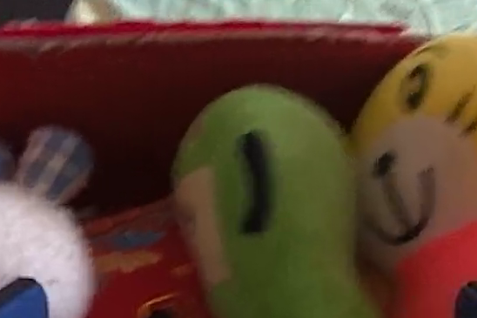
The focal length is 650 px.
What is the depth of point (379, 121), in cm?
27.4
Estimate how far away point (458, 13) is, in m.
0.55
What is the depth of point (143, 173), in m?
0.33
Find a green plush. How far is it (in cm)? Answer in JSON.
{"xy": [264, 167], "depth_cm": 21.6}
